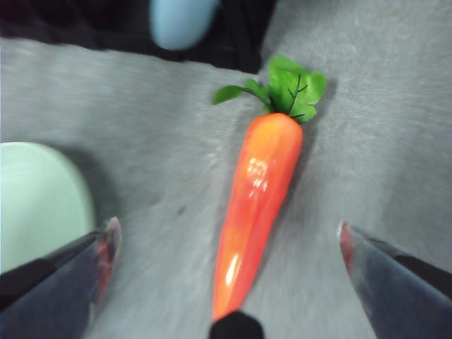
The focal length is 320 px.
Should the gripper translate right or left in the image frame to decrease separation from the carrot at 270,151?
right
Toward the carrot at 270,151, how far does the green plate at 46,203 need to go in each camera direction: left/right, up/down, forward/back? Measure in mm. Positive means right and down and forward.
[186, -41, -69]
